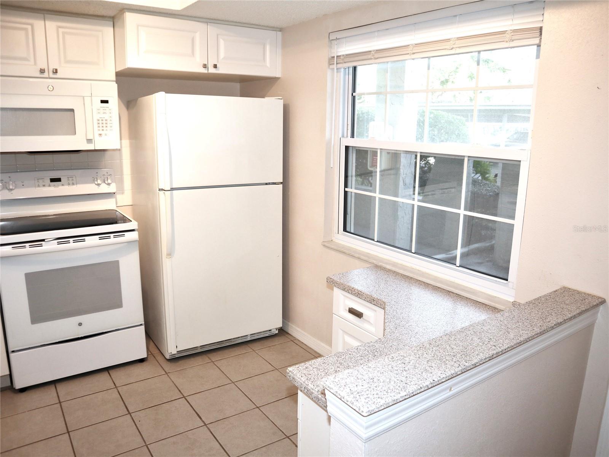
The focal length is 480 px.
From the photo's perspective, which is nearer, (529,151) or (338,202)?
(529,151)

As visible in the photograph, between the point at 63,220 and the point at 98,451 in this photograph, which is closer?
the point at 98,451

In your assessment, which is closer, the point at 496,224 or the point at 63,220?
the point at 496,224

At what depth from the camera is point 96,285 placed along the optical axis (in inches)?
110

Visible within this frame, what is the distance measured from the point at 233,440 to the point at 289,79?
2.19m

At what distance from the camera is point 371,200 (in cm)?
279

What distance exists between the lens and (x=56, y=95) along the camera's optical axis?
2715mm

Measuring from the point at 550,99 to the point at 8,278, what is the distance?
8.94ft

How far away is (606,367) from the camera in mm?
1768

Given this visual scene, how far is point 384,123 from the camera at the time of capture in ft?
8.54

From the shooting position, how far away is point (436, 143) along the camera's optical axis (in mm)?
2314

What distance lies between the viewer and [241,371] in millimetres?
2965

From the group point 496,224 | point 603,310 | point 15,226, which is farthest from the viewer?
point 15,226

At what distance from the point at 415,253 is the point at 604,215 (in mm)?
1011

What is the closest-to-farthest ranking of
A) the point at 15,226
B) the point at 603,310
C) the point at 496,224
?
1. the point at 603,310
2. the point at 496,224
3. the point at 15,226

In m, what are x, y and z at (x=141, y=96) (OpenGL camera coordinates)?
(-1.15, 0.93, -3.35)

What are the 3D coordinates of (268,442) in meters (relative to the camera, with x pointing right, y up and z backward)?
(-0.18, -1.04, -2.32)

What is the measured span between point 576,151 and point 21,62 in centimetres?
277

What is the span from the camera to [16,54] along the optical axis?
261 centimetres

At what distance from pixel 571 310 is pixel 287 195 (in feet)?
6.75

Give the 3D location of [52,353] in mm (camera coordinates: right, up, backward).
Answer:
(-1438, -712, -2723)

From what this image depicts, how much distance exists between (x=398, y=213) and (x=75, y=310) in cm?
193

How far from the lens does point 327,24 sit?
276cm
